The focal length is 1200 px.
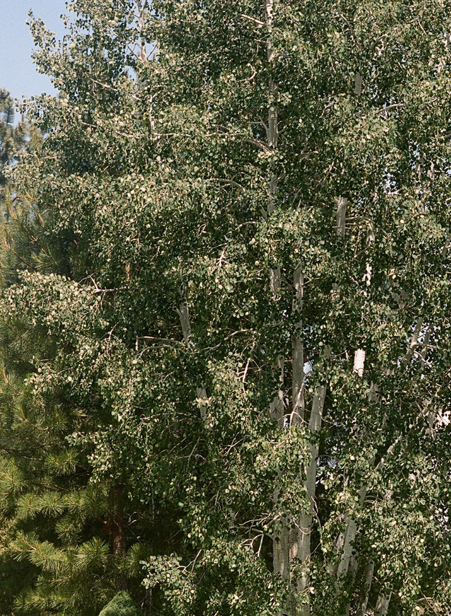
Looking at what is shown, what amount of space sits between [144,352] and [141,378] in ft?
4.50

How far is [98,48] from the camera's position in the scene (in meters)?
20.2

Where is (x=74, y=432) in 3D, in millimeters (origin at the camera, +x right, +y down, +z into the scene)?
(-2438, 2009, 19389)

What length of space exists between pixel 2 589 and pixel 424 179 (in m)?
9.48

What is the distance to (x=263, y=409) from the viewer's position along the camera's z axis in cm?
1717

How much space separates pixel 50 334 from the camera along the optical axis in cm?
1958

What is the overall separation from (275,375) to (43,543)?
15.7 feet

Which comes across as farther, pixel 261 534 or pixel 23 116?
pixel 23 116

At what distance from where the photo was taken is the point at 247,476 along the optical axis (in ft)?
50.3

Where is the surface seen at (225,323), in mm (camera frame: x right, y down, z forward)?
(-3, 217, 16847)

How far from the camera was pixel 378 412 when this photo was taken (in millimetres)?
15719

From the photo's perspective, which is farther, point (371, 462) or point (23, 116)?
point (23, 116)

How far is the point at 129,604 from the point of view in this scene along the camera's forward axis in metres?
17.7

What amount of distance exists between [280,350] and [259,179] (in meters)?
2.35

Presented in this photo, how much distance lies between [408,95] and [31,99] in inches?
274

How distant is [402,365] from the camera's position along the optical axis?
16.1 metres

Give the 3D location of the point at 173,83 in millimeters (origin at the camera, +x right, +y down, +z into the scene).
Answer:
(-743, -3232, 17838)

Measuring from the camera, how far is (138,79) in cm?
1946

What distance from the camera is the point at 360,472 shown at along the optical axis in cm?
1497

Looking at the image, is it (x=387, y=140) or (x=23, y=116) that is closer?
(x=387, y=140)

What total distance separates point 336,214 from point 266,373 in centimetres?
244
